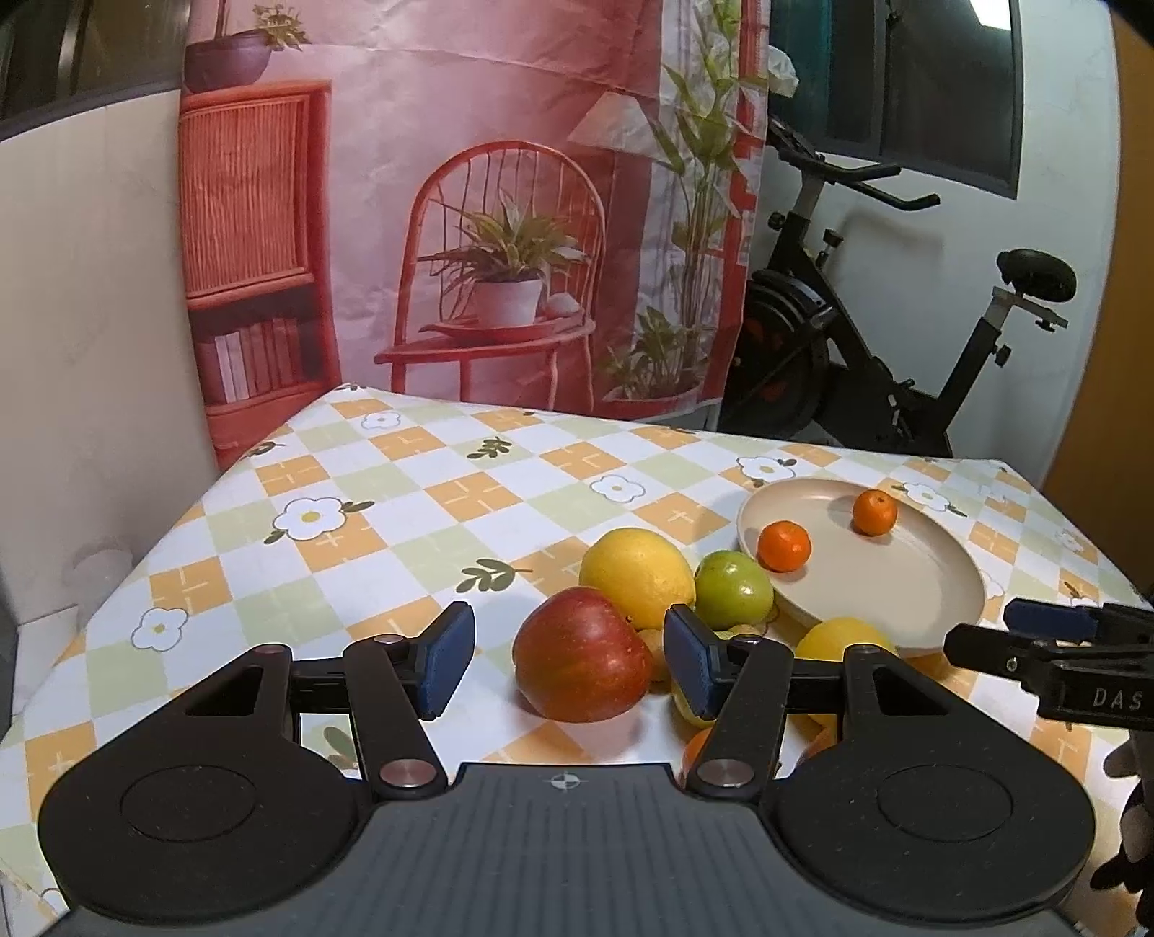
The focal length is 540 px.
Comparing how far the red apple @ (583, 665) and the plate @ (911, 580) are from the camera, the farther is the plate.
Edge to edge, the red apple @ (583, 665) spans 0.055 m.
